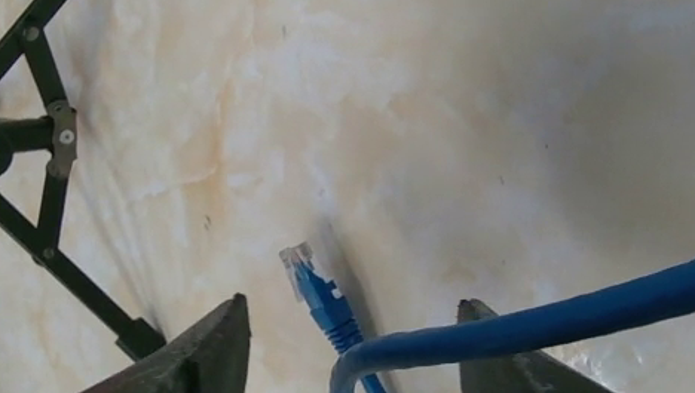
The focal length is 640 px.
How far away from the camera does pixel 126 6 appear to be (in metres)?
0.272

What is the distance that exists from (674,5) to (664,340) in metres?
0.079

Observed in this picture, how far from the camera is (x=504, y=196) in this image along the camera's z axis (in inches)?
6.87

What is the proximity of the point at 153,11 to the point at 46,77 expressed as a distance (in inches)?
2.12

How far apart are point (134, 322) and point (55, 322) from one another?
10.6cm

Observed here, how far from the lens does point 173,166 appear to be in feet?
0.883

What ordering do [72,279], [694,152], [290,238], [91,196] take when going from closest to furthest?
[694,152] → [290,238] → [72,279] → [91,196]

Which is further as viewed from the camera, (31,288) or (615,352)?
(31,288)

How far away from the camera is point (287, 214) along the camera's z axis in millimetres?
230

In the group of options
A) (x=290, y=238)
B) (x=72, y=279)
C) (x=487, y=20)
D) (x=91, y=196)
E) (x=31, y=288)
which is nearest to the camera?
(x=487, y=20)

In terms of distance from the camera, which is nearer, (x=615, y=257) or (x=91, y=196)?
(x=615, y=257)

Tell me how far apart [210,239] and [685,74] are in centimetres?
18.4

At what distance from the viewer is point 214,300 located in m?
0.266

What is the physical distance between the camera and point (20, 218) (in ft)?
0.884

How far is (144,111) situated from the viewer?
0.276m

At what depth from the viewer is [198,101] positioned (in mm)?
252

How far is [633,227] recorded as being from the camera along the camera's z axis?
15.3cm

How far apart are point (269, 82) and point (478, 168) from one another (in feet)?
0.280

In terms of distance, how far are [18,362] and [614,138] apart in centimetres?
39.6

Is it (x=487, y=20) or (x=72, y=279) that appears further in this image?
(x=72, y=279)

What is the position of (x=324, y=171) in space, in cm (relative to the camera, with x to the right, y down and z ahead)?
(-0.7, -0.8, 21.6)

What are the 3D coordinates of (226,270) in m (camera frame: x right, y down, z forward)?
(-0.048, 0.030, 0.258)

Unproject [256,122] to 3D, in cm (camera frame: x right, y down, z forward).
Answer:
(-3.2, -2.6, 23.3)
